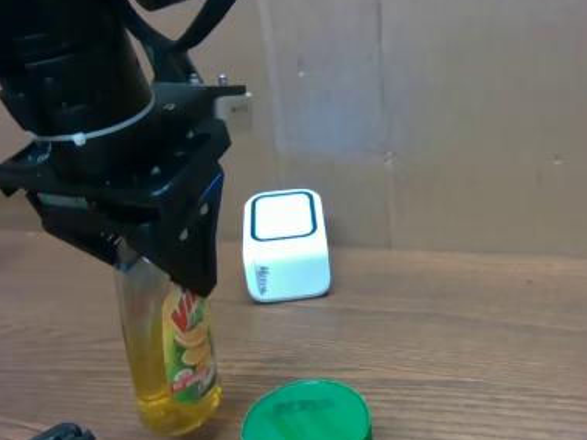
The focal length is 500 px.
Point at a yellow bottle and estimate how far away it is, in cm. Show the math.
Location: (164, 313)
Edges: (125, 341), (211, 329)
Span in pixels = √((211 − 125)² + (341 − 329)²) = 87 px
Physical span ≈ 5.0 cm
Depth = focal length × physical span / span in pixels = 500 × 5.0 / 87 = 28.7 cm
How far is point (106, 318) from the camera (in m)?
0.541
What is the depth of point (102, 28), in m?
0.201
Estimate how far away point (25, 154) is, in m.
0.254
